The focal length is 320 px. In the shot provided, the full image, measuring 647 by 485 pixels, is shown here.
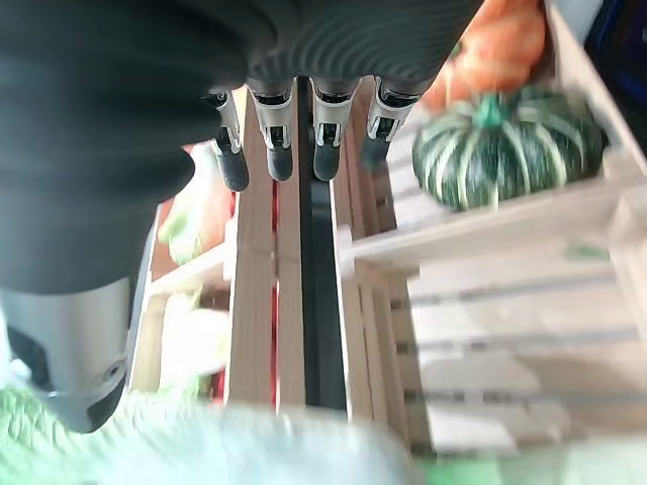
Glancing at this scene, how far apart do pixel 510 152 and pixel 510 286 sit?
0.21 meters

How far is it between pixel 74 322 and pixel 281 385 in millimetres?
418

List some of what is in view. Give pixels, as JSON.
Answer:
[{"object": "pumpkin", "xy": [506, 153]}]

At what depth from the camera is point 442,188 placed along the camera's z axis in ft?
1.49

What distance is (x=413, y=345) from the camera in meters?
0.56

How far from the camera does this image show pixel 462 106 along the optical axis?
0.49m

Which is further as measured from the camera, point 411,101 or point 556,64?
point 556,64

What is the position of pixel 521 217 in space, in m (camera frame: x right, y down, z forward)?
(0.280, -0.053, 0.424)

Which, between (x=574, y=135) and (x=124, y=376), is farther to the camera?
(x=574, y=135)

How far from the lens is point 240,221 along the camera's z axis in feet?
1.56

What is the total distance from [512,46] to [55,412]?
2.147 ft

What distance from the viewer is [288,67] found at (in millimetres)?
81

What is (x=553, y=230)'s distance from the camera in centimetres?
46.1

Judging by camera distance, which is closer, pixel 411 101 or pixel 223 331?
pixel 411 101

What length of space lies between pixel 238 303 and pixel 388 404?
315 millimetres

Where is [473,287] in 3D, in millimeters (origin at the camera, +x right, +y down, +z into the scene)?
(274, 50, 533)

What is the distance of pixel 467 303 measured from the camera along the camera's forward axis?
20.94 inches

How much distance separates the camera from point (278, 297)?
0.48m
